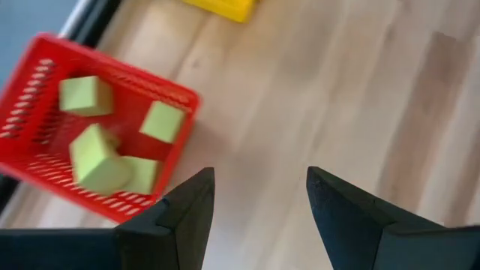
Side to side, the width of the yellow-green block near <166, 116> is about 3.1 centimeters.
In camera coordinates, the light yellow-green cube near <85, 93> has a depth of 21.7 centimeters.
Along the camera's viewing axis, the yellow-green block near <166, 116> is 21.3 centimeters out.
